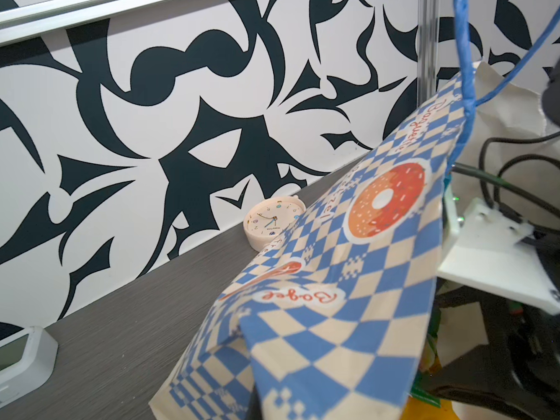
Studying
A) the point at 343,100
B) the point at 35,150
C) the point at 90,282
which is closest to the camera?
the point at 35,150

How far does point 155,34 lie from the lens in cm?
45.9

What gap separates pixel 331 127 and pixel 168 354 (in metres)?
0.564

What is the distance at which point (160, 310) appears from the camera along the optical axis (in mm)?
461

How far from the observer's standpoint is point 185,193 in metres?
0.573

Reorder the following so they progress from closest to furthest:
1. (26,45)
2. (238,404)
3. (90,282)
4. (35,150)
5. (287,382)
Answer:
1. (287,382)
2. (238,404)
3. (26,45)
4. (35,150)
5. (90,282)

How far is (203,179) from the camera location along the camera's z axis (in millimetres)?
581

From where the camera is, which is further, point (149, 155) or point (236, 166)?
point (236, 166)

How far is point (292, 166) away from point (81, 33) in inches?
17.44

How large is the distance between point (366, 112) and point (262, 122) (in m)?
0.302

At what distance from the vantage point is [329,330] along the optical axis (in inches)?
3.35

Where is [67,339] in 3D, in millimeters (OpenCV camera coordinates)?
(-348, 199, 457)

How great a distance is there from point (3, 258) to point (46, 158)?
6.88 inches

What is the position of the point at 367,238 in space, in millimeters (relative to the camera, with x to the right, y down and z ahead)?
(35, 10, 113)

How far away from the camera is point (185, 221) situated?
0.590 metres

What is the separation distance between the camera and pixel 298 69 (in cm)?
60.5

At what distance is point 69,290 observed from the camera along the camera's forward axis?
0.523 meters

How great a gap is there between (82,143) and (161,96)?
14.9 cm

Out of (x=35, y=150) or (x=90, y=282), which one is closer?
(x=35, y=150)

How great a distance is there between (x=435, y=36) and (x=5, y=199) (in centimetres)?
95.8

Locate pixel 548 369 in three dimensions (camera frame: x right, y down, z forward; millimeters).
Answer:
(116, 65, 122)

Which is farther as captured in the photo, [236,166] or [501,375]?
[236,166]

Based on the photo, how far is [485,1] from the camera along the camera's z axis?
601 mm
